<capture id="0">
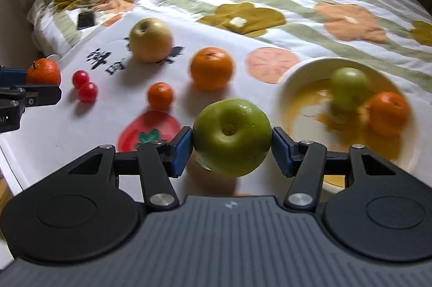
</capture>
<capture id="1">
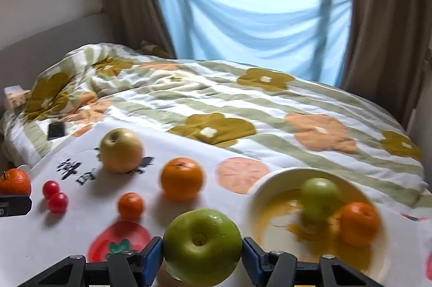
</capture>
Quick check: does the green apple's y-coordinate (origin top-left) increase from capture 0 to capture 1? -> yes
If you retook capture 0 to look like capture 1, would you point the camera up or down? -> up
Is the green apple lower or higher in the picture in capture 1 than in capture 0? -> lower
